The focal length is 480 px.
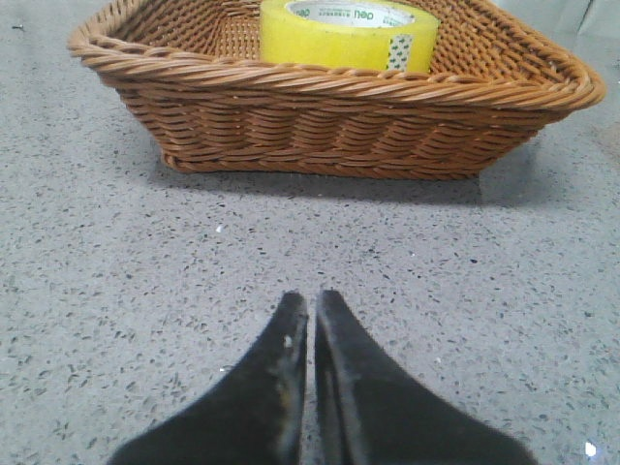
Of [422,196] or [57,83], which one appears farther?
[57,83]

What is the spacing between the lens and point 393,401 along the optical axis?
66 millimetres

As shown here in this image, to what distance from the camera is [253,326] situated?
0.17 m

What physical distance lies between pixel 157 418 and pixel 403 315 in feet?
0.30

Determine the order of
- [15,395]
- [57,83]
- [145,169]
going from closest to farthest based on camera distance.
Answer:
[15,395]
[145,169]
[57,83]

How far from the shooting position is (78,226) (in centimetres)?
20.8

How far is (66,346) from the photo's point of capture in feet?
0.52

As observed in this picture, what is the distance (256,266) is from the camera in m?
0.20

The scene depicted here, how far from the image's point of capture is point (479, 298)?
0.19 metres

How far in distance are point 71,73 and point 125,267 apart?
22.7cm

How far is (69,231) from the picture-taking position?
0.20 meters

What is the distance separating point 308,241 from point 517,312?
89 millimetres

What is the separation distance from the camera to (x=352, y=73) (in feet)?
0.65

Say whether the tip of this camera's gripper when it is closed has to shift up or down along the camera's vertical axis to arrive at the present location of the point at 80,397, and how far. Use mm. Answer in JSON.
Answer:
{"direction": "down", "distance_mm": 22}

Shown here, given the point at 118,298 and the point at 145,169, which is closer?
the point at 118,298

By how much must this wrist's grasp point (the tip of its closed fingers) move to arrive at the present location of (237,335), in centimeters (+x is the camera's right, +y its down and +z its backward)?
(-2.5, 1.0, -5.0)

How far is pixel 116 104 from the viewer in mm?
312

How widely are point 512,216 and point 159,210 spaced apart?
0.570 ft

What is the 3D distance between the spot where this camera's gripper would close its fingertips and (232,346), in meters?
0.05

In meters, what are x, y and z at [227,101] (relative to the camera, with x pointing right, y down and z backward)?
(-0.035, -0.047, -0.203)

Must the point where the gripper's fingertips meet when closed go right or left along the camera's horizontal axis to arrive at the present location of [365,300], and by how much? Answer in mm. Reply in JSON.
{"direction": "right", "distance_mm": 22}

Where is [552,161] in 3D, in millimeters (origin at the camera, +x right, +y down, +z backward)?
(150, -32, -298)

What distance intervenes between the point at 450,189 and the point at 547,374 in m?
0.12

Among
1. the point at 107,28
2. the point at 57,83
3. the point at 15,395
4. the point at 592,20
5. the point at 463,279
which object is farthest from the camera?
the point at 592,20

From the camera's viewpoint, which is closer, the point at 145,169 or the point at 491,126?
the point at 491,126

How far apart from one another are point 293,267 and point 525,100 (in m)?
0.12

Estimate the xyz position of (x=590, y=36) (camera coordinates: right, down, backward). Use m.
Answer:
(0.348, -0.220, -0.600)
